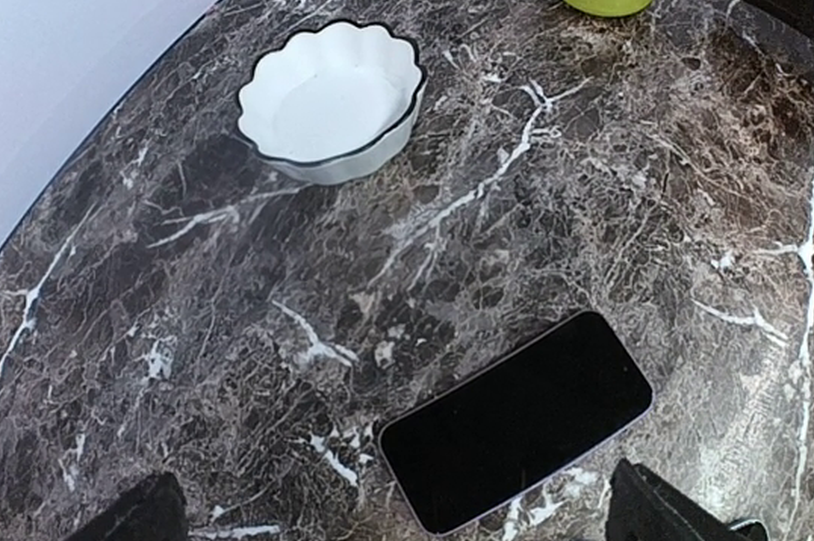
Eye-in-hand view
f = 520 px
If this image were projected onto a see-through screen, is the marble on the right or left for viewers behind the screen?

right

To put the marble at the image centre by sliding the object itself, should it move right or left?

right

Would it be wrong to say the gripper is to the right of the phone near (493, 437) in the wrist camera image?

yes

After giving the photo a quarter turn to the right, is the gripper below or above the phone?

above

